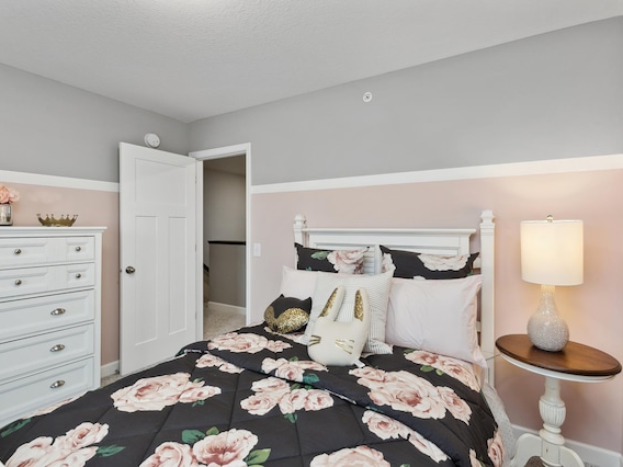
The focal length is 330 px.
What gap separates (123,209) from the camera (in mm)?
2976

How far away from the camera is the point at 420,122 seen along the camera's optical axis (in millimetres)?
2356

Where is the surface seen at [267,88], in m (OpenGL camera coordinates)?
(-0.37, 1.20, -2.76)

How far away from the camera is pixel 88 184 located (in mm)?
2879

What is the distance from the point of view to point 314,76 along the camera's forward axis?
2545 mm

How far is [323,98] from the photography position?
9.09 ft

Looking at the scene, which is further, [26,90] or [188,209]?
[188,209]

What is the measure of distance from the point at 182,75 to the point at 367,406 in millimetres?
2570

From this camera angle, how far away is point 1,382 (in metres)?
2.09

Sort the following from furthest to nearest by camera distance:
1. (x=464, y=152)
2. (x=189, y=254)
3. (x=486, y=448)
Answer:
(x=189, y=254) > (x=464, y=152) > (x=486, y=448)

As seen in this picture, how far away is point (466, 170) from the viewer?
2.18 metres

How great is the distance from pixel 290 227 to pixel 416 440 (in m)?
2.13

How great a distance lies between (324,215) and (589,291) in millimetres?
1798

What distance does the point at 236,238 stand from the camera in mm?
6147

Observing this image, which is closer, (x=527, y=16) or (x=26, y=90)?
(x=527, y=16)

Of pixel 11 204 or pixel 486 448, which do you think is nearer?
pixel 486 448

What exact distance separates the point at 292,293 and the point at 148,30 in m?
1.81

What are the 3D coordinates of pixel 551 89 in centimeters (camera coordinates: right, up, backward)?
(142, 86, -195)

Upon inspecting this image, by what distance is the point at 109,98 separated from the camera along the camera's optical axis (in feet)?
9.84

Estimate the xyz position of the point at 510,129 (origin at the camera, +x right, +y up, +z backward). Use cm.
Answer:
(124, 65, -205)

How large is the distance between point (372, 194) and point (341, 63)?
958 mm

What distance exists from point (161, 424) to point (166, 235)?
8.13ft

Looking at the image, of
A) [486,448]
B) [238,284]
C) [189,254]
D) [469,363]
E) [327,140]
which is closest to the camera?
[486,448]
